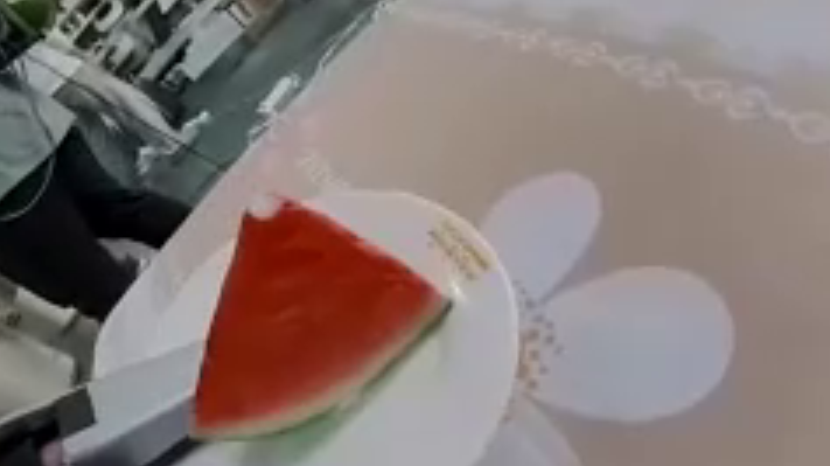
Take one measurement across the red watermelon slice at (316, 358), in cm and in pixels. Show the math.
Actual size ≈ 6.1 cm
Edges: (296, 426), (354, 235)
Size in the image = sqrt((354 - 296)^2 + (426 - 235)^2) = 200 px
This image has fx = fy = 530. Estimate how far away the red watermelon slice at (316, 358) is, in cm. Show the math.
Distance from the camera = focal length * actual size / size in the image = 530 * 6.1 / 200 = 16.2 cm
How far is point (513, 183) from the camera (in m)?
0.257
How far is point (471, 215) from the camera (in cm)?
26.2
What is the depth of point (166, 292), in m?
0.437
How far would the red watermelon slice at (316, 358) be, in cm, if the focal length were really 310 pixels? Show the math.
Distance from the camera = focal length * actual size / size in the image = 310 * 6.1 / 200 = 9.5 cm
